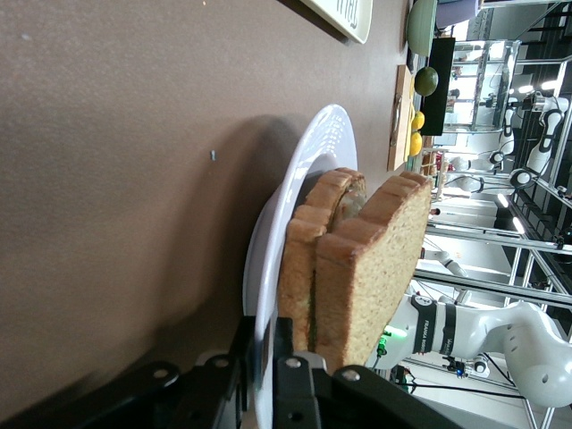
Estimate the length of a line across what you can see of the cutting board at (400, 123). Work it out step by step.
True size: about 24.2 cm
Opposite edges: (397, 168), (406, 66)
Size in pixels = sqrt((406 - 397)^2 + (168 - 66)^2) = 102 px
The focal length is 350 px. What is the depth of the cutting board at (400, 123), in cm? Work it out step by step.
Distance = focal length * true size / size in pixels = 350 * 24.2 / 102 = 83.0 cm
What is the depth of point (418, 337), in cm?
74.1
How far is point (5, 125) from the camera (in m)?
0.079
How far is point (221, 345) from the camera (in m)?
0.184
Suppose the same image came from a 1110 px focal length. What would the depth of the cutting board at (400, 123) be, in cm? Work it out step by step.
Distance = focal length * true size / size in pixels = 1110 * 24.2 / 102 = 263.4 cm
